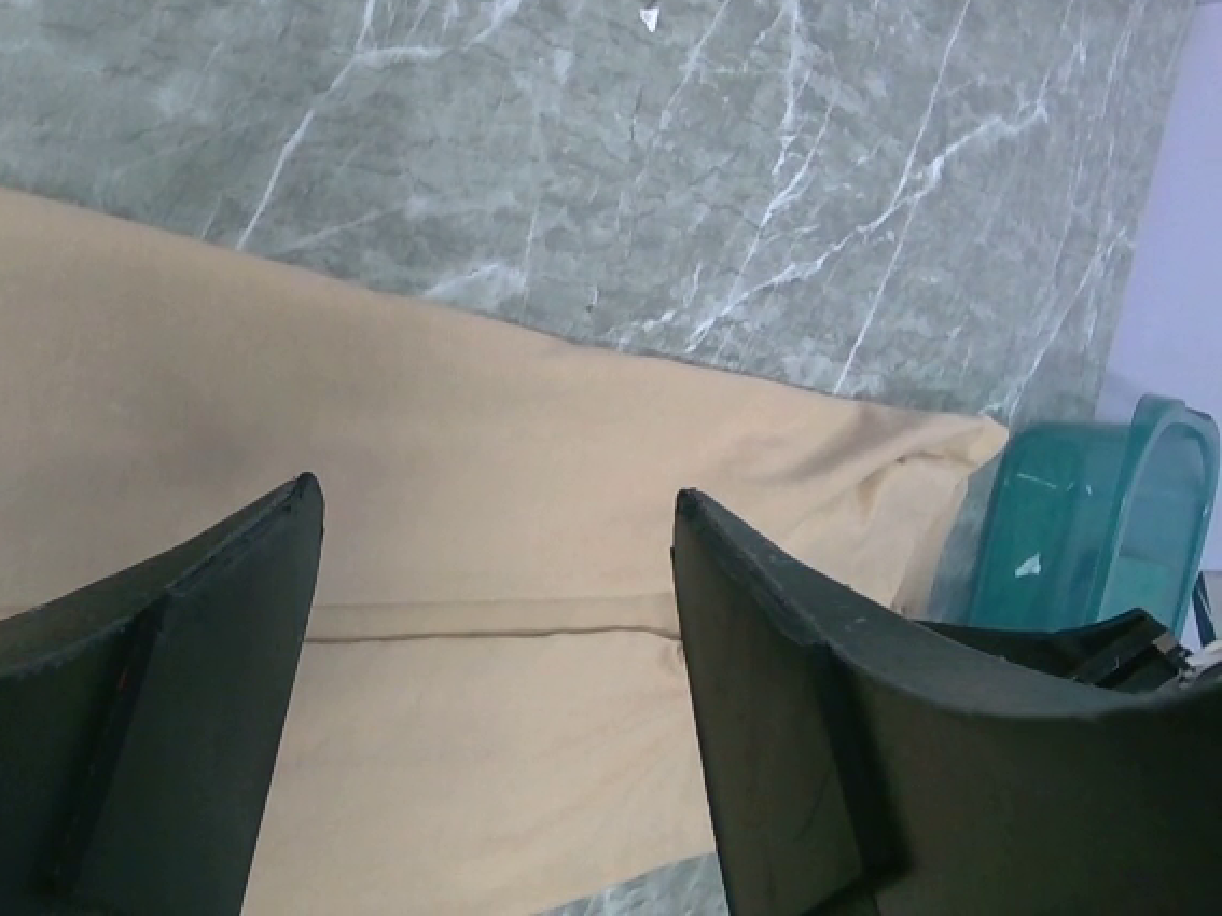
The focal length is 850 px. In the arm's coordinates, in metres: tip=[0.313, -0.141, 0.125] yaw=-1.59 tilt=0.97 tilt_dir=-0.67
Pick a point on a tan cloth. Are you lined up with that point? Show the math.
Tan cloth: pixel (80, 386)
Going straight down, the gripper lands at: (244, 416)
Gap right in the image ≈ -0.040 m
Gap up in the image ≈ 0.012 m
Image right, in the arm's axes = (cos(yaw), sin(yaw)) = (cos(-1.59), sin(-1.59)) = (-0.019, -1.000)
Image up, in the arm's axes = (-sin(yaw), cos(yaw)) = (1.000, -0.019)
Move = gap right × image right + gap up × image up = -0.040 × (-0.019, -1.000) + 0.012 × (1.000, -0.019) = (0.013, 0.040) m
New position = tip + move = (0.313, -0.141) + (0.013, 0.040) = (0.326, -0.101) m
Distance to move = √(0.013² + 0.040²) = 0.042 m
Lined up (within 0.02 m)? 0.042 ≥ 0.02, so no
